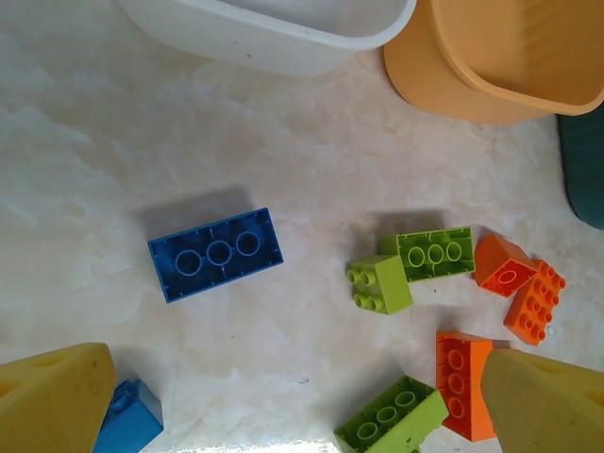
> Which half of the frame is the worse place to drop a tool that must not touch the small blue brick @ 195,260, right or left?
left
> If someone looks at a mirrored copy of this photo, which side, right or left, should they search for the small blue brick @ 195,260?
right
